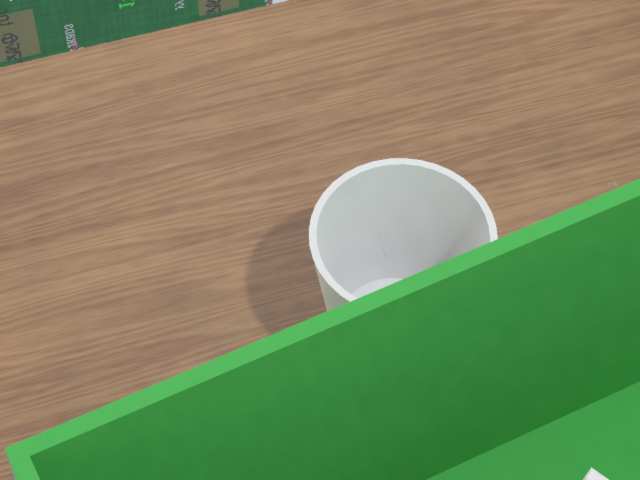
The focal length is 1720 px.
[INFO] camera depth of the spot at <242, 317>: 77.0 centimetres
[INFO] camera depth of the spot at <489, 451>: 73.3 centimetres
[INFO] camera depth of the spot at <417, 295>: 58.4 centimetres
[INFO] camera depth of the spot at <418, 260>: 76.5 centimetres
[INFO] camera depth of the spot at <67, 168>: 81.2 centimetres
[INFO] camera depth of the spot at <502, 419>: 71.1 centimetres
